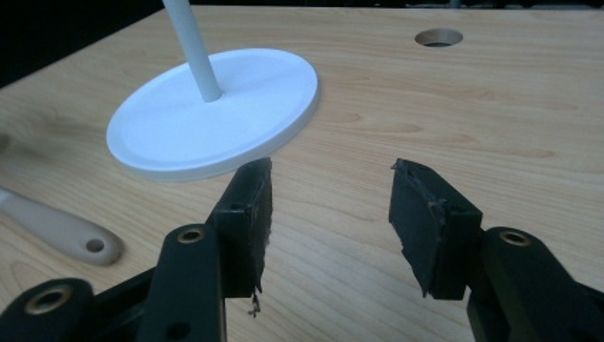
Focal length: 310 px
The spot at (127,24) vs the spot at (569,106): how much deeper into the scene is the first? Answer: 40.5 cm.
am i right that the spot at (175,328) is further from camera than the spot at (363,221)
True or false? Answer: False.
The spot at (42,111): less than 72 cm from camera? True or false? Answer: True.
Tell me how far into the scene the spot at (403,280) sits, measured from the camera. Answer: 15.9 cm.
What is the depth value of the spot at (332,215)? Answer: 19.5 cm.
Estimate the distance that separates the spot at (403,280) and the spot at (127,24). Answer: 72.3 cm.
